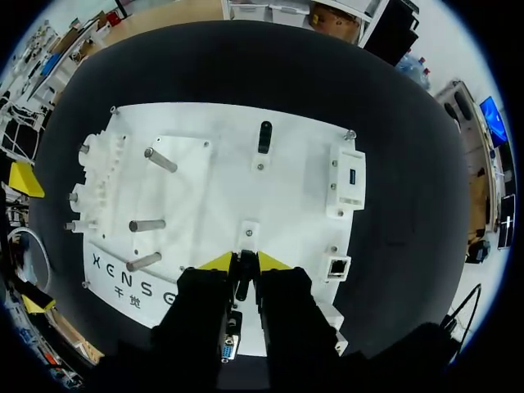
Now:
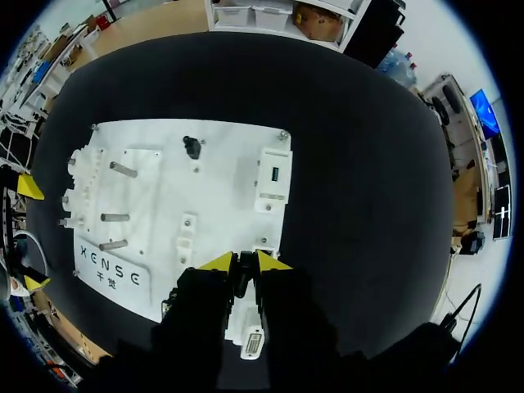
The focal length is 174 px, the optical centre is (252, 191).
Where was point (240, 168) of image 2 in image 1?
[310, 168]
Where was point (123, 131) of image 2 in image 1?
[153, 115]
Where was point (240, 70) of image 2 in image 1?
[292, 60]
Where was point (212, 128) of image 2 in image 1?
[275, 119]
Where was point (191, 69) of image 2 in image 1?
[236, 53]
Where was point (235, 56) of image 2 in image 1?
[283, 46]
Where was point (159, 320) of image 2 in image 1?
hidden
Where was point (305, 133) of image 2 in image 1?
[365, 135]
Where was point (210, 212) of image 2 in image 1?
[278, 218]
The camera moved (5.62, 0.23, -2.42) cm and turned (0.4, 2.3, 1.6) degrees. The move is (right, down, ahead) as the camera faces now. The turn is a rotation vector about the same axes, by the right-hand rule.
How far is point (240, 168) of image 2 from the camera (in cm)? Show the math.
In image 1: (310, 168)
Lens distortion: small
Without the rotation = (310, 168) rotated by (-0.4, -2.3, -1.6) degrees = (302, 168)
Parallax in x = 302 - 240 = 62 px
Pixels from centre = 302 - 252 = 50 px
Depth = (focal length * move right - pixels from centre * move ahead) / parallax = (174 * 5.62 - 50 * (-2.42)) / 62 = (977.88 - (-121)) / 62 = 1098.88 / 62 = 17.7 cm
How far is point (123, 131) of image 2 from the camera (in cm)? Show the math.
In image 1: (153, 115)
Lens distortion: too large to triangulate
Depth ≈ 17.4 cm
